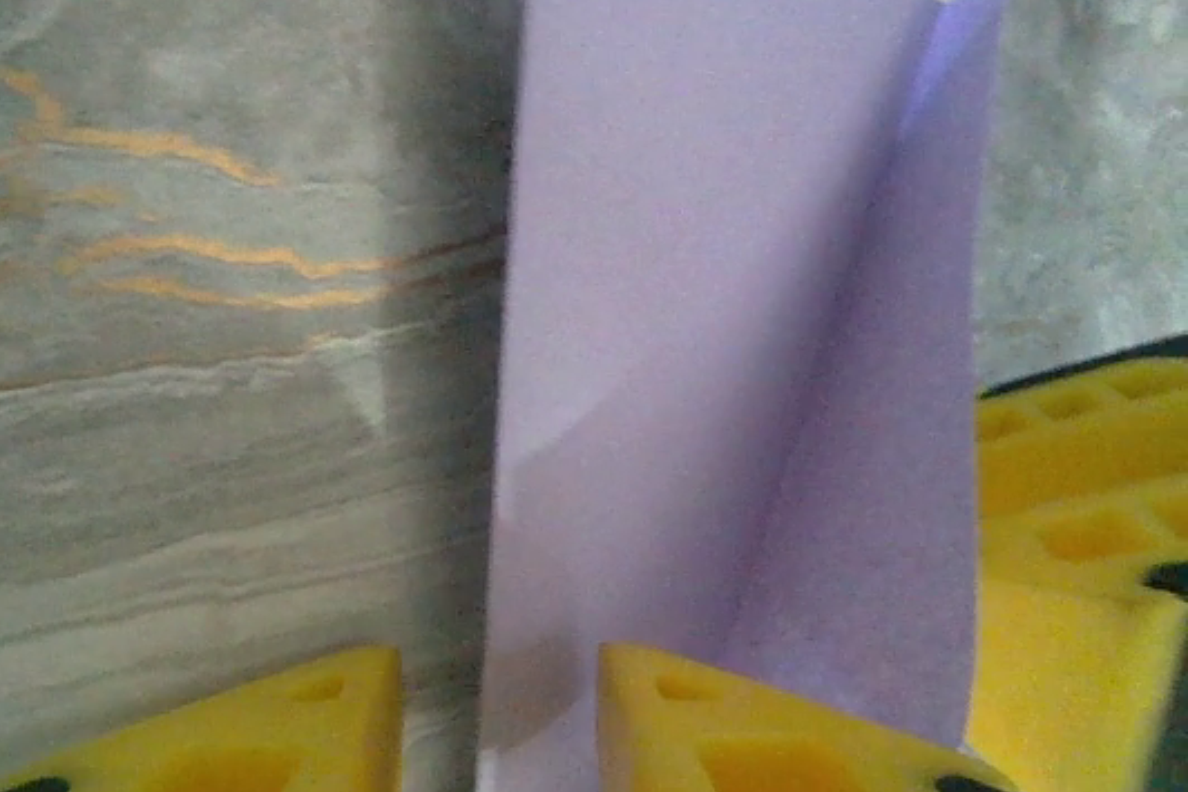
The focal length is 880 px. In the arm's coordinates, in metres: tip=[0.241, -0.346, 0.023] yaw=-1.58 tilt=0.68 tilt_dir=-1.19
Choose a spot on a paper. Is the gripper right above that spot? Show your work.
Paper: pixel (733, 485)
Spot straight below the gripper: (496, 694)
Error right in the image ≈ 0.035 m
Error up in the image ≈ 0.016 m
Image right, in the arm's axes = (cos(yaw), sin(yaw)) = (cos(-1.58), sin(-1.58)) = (-0.009, -1.000)
Image up, in the arm's axes = (-sin(yaw), cos(yaw)) = (1.000, -0.009)
Move = error right · image right + error up · image up = 0.035 · (-0.009, -1.000) + 0.016 · (1.000, -0.009) = (0.016, -0.035) m
Target = tip + move = (0.241, -0.346) + (0.016, -0.035) = (0.257, -0.381) m
Length of the move = √(0.016² + (-0.035)²) = 0.038 m
Lined up (within 0.02 m)? 0.038 ≥ 0.02, so no
